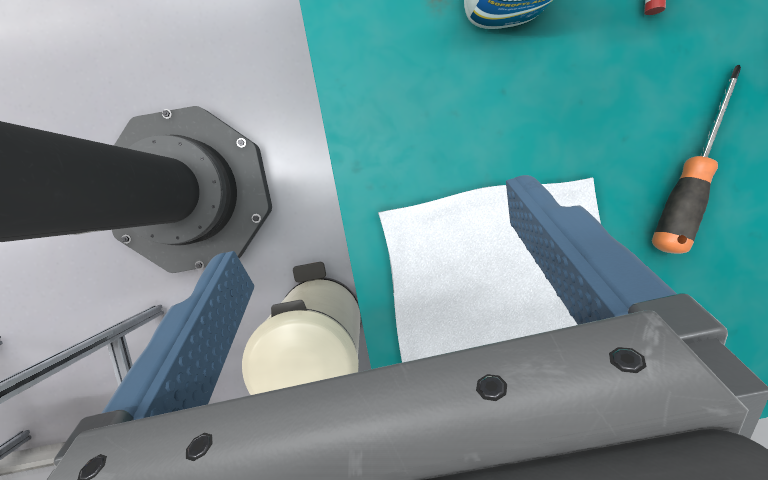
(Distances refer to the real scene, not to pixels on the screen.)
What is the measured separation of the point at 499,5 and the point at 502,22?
0.034 m

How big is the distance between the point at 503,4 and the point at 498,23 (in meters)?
0.036

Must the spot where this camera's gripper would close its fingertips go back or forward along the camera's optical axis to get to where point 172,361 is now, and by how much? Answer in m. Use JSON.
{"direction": "back", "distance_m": 0.048}

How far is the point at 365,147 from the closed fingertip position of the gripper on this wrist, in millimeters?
253

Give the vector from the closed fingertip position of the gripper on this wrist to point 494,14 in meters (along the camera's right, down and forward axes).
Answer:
(0.107, -0.206, 0.193)

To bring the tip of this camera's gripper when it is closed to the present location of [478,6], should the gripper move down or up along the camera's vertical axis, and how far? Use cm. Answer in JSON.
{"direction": "up", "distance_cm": 21.2}

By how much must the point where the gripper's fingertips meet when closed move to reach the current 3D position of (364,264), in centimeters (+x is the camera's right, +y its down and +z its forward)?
(-1.6, 2.7, 24.7)

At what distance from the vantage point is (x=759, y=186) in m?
0.409

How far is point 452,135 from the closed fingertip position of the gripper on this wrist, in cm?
27.0

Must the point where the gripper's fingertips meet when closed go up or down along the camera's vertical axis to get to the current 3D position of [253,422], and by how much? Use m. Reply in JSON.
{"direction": "down", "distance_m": 0.033}

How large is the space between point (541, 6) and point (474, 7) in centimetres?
6.0

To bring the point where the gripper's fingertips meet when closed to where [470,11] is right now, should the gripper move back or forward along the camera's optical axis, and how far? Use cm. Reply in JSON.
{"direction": "forward", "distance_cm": 20.8}

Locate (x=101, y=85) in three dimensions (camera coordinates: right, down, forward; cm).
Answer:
(-80.5, -44.0, 107.6)

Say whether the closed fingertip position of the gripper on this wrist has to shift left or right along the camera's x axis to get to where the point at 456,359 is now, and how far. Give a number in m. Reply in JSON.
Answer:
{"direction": "right", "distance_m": 0.018}

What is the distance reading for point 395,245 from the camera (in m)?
0.395

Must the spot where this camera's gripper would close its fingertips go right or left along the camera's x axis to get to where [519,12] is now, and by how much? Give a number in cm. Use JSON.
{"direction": "right", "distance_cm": 12.9}

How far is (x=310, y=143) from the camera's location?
1116 mm

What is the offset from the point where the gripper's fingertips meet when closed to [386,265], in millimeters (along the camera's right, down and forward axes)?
(8, 29, 248)

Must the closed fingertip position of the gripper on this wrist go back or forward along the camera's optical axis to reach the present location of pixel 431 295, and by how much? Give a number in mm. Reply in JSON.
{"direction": "forward", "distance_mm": 249}

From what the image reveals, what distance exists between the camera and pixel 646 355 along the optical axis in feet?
0.188
